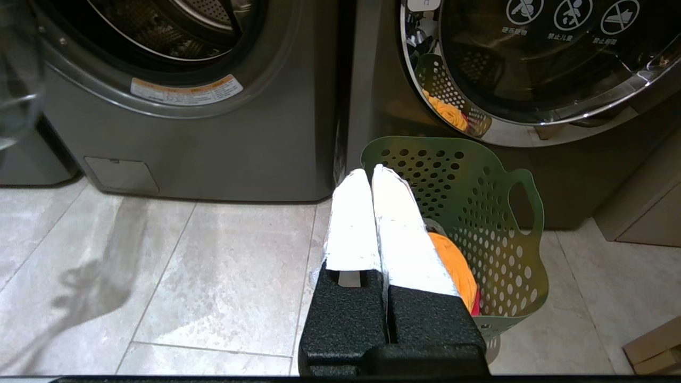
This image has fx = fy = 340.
Which sits in front relative to the camera, the surface at [511, 244] or the surface at [609, 244]?
Answer: The surface at [511, 244]
The surface at [601, 227] and the surface at [324, 115]: which of them is farther from the lens?
Answer: The surface at [601, 227]
Tell me the distance from the viewpoint to the surface at [122, 230]. I need it in cm.
Answer: 88.3cm
What's the depth of the surface at [111, 254] in this frame, in cm?
Answer: 83.6cm
